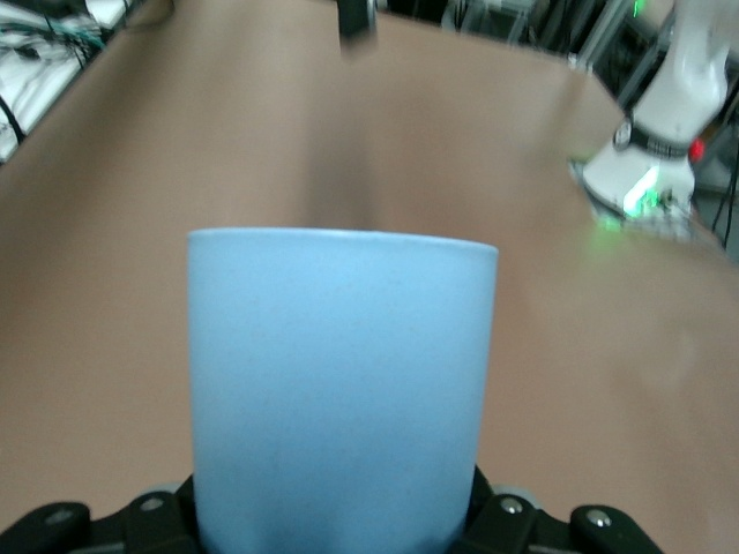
Calculate the distance from the spot at pixel [528, 119] to the cup seen at [343, 381]. Use a full sentence. -> The Euclidean distance from the spot at pixel [528, 119] to the cup seen at [343, 381] measures 43.1 in.
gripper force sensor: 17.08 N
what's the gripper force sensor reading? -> the gripper force sensor reads 17.08 N.
Would you say the cup seen at [343, 381] sits under 7 in away from the camera? -> Yep.
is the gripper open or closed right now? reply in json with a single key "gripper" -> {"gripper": "open"}
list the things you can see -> light blue cup, black gripper fingers, brown table, white robot arm, cables
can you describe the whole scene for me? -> a light blue cup is right in front of the camera, between the black fingers of the gripper, over a plain brownish tabletop. a white robot arm base with a glowing green light and a red button-like part is at the upper right. there's a tangle of cables at the upper left, and the background is a bit blurry.
